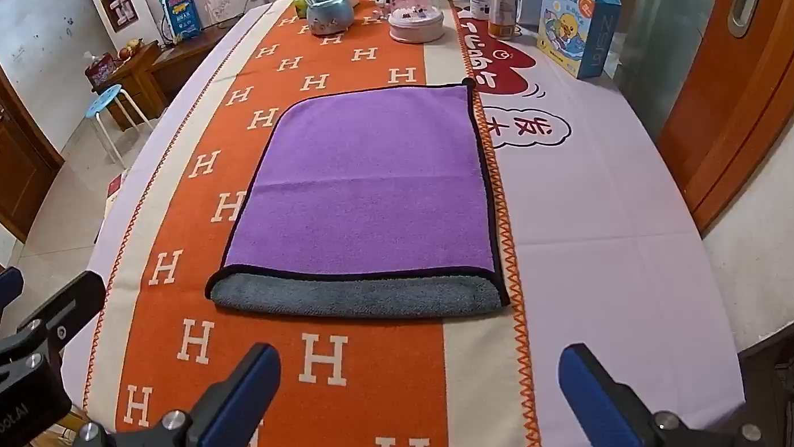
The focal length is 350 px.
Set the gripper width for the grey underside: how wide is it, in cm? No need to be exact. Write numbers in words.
three centimetres
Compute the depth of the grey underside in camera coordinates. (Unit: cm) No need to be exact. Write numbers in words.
thirty-one centimetres
